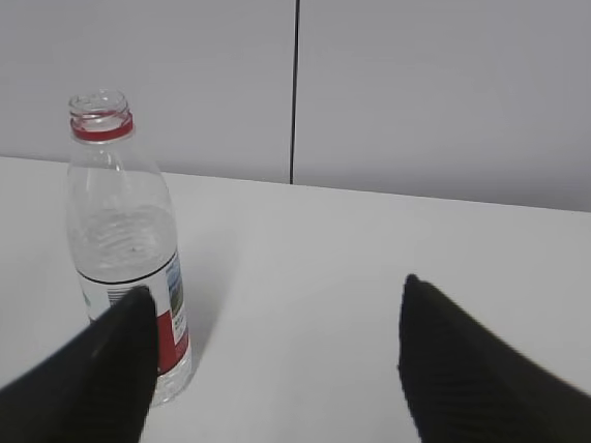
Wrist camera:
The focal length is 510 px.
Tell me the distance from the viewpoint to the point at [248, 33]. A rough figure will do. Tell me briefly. Depth: 54 centimetres.
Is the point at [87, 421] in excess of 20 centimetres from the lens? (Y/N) N
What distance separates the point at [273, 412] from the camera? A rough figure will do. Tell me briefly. Close to 37 centimetres.
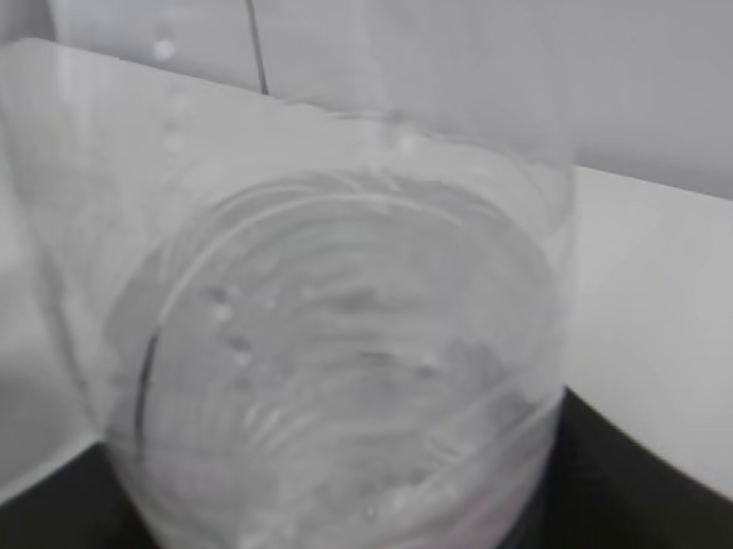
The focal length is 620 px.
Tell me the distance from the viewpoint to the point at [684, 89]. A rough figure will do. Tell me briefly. Depth: 34 centimetres.
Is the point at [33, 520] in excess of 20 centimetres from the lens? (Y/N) N
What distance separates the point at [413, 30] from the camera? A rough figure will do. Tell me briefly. Close to 42 centimetres.
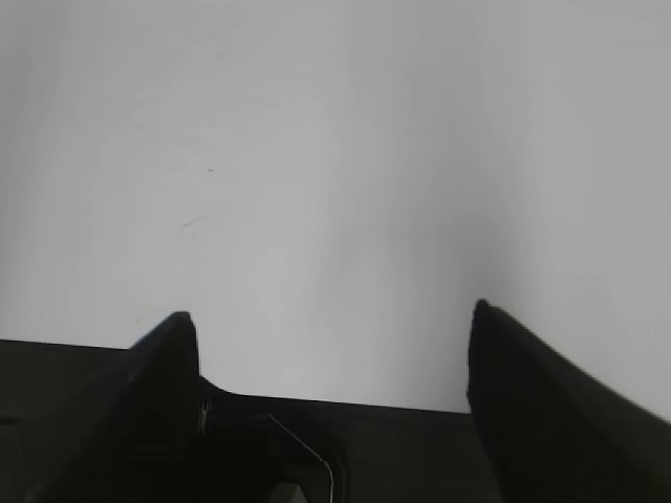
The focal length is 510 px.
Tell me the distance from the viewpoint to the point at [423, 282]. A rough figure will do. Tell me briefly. Depth: 37 centimetres.
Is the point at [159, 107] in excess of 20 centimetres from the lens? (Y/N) Y
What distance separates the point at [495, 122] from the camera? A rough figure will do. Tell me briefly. Close to 40 centimetres.
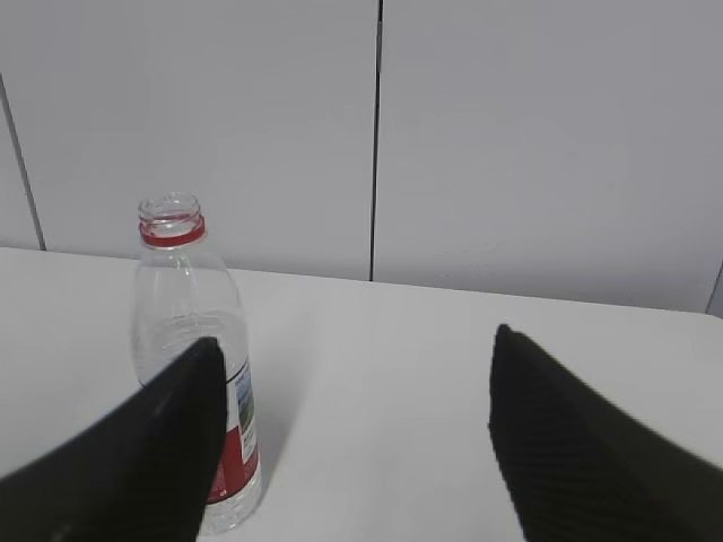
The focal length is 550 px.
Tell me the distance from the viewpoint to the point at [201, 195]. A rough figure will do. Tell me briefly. Depth: 64 centimetres.
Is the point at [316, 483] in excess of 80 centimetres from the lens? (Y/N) N
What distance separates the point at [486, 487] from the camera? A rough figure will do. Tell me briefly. Close to 40 centimetres.
